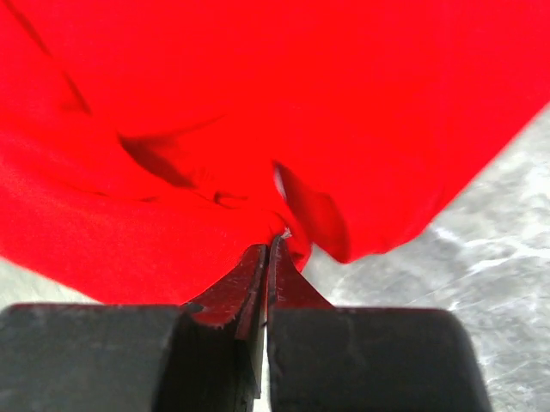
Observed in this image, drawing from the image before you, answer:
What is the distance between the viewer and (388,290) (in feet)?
0.679

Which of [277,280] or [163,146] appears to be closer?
[277,280]

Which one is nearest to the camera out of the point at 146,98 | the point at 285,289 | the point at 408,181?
the point at 285,289

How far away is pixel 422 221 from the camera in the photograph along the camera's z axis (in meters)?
0.168

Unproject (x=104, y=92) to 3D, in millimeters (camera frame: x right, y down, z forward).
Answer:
(-98, -62, 185)

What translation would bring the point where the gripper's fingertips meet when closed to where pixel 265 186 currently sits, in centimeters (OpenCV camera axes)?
(-0.4, -2.8, 3.1)

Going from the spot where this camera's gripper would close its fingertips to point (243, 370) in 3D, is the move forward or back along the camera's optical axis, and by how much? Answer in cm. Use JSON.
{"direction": "back", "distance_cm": 8.5}

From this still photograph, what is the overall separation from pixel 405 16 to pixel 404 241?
107 millimetres

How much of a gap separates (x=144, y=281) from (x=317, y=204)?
0.107m

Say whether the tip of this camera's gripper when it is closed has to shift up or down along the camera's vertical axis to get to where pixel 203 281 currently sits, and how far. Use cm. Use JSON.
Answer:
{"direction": "down", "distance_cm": 2.3}

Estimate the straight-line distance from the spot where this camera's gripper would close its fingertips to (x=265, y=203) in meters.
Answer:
0.037

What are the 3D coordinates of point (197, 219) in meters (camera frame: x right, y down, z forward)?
(-0.044, 0.008, 0.174)

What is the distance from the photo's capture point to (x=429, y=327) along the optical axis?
0.032 m

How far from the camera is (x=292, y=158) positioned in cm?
16.7

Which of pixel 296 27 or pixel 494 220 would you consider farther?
pixel 494 220

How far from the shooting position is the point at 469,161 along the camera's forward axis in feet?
0.548

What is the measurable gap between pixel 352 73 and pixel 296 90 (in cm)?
2.9

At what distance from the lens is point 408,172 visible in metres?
0.162

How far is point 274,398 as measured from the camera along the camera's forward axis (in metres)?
0.029

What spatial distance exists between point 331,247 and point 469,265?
87 mm

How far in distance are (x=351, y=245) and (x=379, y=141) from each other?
5.3cm

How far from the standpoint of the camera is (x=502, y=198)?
0.598 feet

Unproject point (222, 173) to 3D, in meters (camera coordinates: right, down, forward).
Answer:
(-0.033, -0.017, 0.186)

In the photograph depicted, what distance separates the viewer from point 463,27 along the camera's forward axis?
0.494 ft

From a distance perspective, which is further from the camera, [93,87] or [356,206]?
[93,87]

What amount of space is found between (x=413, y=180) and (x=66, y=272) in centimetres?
20.0

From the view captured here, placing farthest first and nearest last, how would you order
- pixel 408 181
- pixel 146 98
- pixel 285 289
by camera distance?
pixel 146 98 > pixel 408 181 > pixel 285 289
